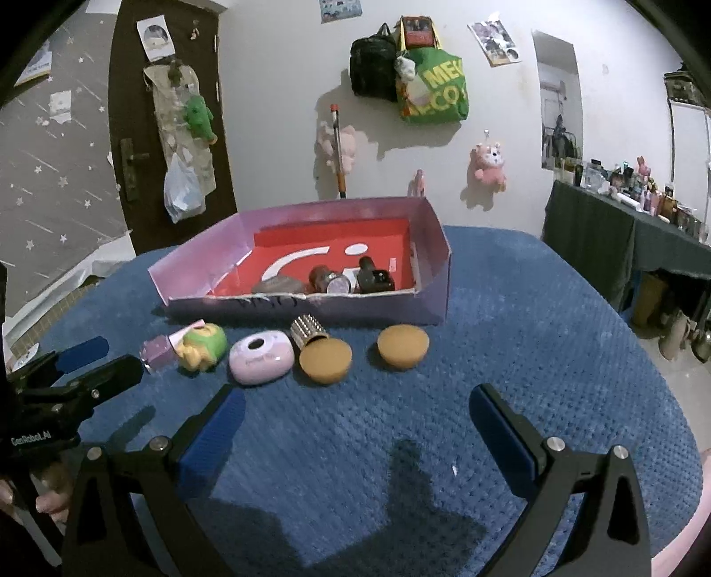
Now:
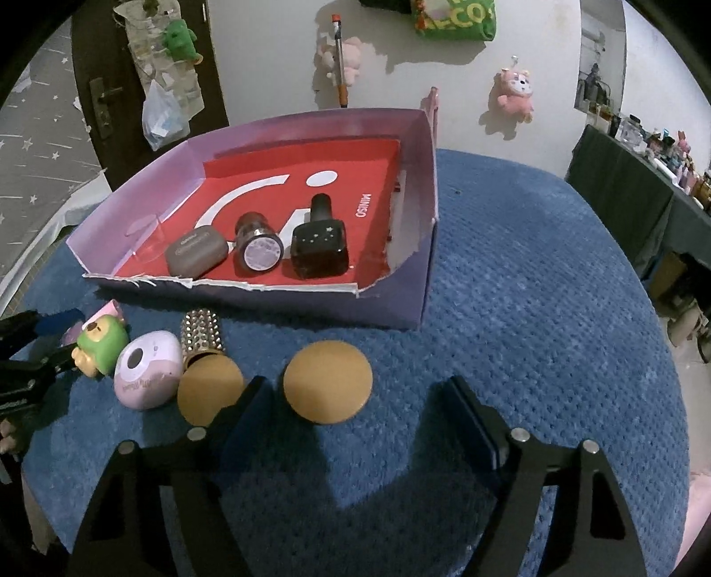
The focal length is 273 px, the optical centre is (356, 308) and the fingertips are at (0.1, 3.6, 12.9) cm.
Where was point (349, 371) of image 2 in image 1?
[415, 337]
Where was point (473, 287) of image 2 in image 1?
[471, 302]
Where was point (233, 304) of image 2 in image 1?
[325, 316]
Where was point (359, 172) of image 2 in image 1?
[383, 244]
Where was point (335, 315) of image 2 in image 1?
[396, 316]
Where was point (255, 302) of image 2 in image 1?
[344, 311]
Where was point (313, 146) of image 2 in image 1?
[346, 225]
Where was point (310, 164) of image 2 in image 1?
[344, 239]
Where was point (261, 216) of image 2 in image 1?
[328, 268]
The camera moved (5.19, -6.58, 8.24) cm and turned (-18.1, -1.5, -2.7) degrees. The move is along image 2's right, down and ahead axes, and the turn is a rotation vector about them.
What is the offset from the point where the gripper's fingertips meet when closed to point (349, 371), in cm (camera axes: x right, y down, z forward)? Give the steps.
In image 1: (415, 337)
Lens distortion: small
Corrected for the turn = (415, 337) rotated by (18.1, 1.5, 2.7) degrees = (424, 253)
Disparity in y = 253 - 371 = -118 px
Pixels from centre = 253 - 308 = -55 px
Depth = (focal length * move down - pixels from centre * move ahead) / disparity = (273 * (-6.58) - (-55) * 8.24) / (-118) = (-1796.34 - (-453.2)) / (-118) = -1343.14 / (-118) = 11.4 cm
Right of the camera = (x - centre x) * depth / focal length = (349 - 356) * 11.4 / 273 = -0.3 cm
Down from the camera = (y - centre y) * depth / focal length = (371 - 308) * 11.4 / 273 = 2.6 cm
Offset = (right, down, depth) - fingertips = (-0.3, 2.6, 11.4) - (0.1, 3.6, 12.9) = (-0.4, -1.0, -1.5) cm
Would the fingertips close on that exact spot? maybe
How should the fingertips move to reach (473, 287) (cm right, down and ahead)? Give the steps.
In image 1: (471, 302)
Lens distortion: small
Corrected for the turn = (471, 302) rotated by (18.1, 1.5, 2.7) degrees = (489, 218)
Disparity in y = 218 - 287 = -69 px
Pixels from centre = 218 - 308 = -90 px
Depth = (focal length * move down - pixels from centre * move ahead) / disparity = (273 * (-6.58) - (-90) * 8.24) / (-69) = (-1796.34 - (-741.6)) / (-69) = -1054.74 / (-69) = 15.3 cm
Right of the camera ≈ 7.1 cm
Down from the camera ≈ -1.2 cm
Offset = (right, down, depth) - fingertips = (7.1, -1.2, 15.3) - (0.1, 3.6, 12.9) = (7.0, -4.8, 2.4) cm
Would the fingertips close on that exact spot? no
